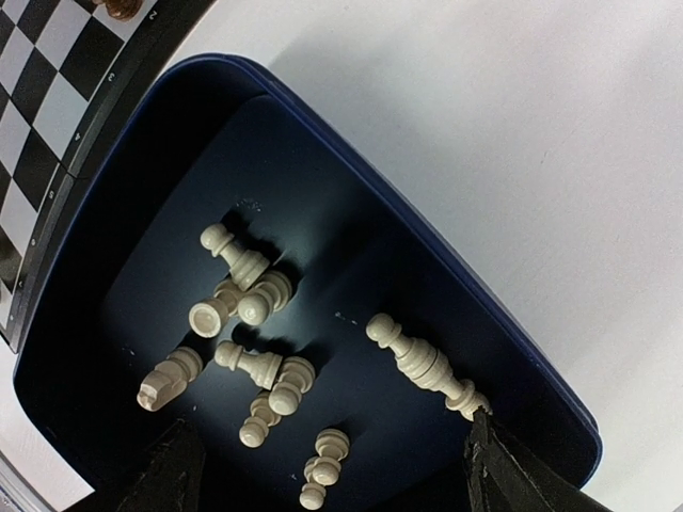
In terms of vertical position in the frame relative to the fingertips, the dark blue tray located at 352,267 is further up.
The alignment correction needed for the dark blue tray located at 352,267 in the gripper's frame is 9 mm right and 21 mm up.
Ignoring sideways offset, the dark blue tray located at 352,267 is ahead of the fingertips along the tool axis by 65 mm.
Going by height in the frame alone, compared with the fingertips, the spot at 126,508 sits lower.
